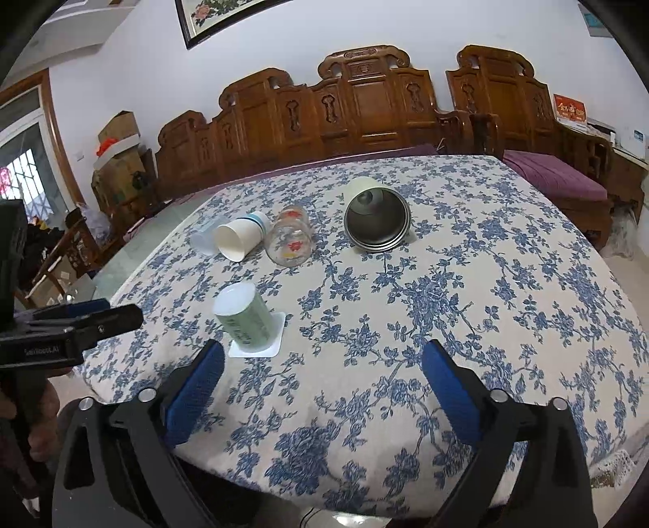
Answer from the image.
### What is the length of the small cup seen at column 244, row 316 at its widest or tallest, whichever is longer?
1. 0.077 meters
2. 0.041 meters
1

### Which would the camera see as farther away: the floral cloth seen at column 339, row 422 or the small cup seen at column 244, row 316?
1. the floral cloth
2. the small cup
2

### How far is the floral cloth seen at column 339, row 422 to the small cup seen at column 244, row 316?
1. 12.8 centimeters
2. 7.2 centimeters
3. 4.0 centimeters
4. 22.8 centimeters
1

